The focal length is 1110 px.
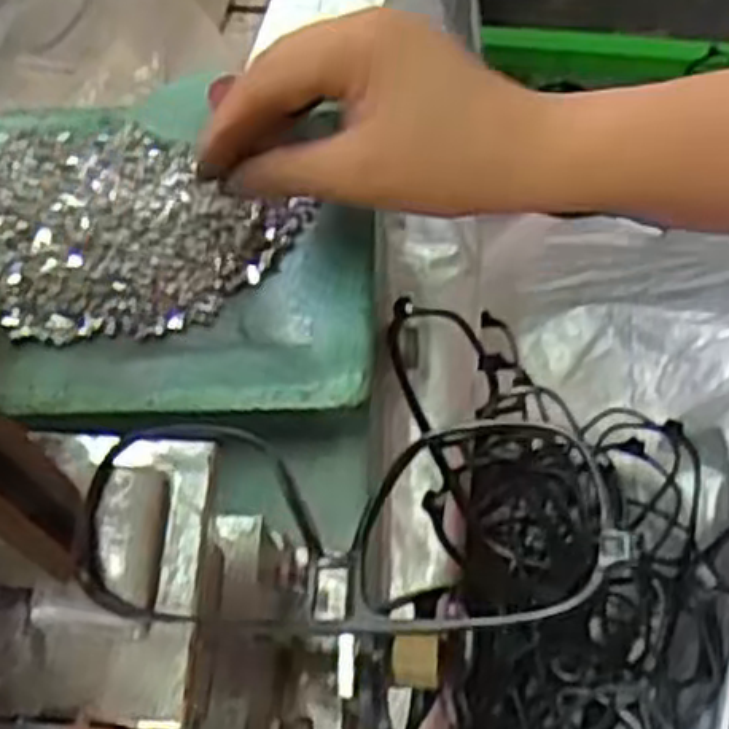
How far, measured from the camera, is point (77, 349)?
1.482 ft

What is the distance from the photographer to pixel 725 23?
62.43 inches

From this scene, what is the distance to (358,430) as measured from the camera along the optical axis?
433mm

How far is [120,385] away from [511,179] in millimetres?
170

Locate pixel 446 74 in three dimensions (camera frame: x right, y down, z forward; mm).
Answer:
(28, -101, 381)

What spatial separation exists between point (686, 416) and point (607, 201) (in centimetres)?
18.0

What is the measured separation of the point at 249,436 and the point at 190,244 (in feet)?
0.285

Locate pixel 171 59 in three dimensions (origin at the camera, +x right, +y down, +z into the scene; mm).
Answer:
(-105, -165, 595)

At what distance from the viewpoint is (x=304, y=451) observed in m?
0.434

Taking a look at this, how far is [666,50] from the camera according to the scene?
101.1 centimetres

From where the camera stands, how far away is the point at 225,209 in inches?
18.06

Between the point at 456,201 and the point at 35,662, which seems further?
the point at 456,201

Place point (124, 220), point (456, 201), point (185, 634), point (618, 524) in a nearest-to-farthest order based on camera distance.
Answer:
point (185, 634) < point (456, 201) < point (124, 220) < point (618, 524)

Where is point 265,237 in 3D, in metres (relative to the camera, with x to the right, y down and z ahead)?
(-0.041, -0.053, 0.460)

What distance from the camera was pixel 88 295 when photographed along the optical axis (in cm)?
45.7

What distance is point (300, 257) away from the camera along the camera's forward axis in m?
0.457

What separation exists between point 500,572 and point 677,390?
0.503 feet

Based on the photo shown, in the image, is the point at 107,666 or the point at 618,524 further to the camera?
the point at 618,524

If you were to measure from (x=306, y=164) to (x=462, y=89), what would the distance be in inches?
2.42

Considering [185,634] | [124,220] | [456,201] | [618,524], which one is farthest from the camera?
[618,524]

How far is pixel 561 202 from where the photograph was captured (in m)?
0.409

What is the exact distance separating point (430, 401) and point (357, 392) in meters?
0.077

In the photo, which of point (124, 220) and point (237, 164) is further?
point (124, 220)
